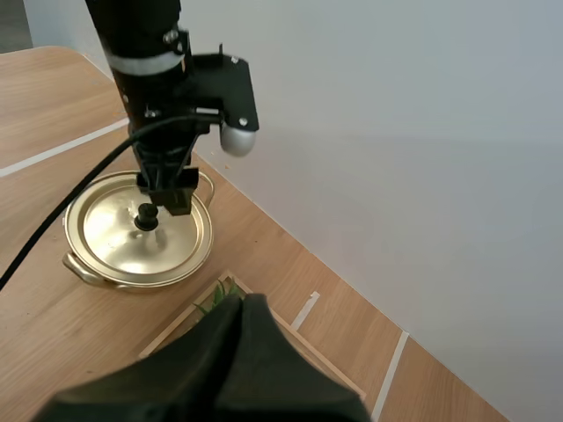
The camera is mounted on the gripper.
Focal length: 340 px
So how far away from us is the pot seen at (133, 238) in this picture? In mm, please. 406 mm
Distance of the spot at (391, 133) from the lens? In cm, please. 41.0 cm
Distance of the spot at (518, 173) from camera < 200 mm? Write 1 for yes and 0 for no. 0
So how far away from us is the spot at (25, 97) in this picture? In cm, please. 55.0 cm
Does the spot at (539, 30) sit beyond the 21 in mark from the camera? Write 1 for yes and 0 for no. 0
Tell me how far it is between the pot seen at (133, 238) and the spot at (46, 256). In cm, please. 12.4 cm
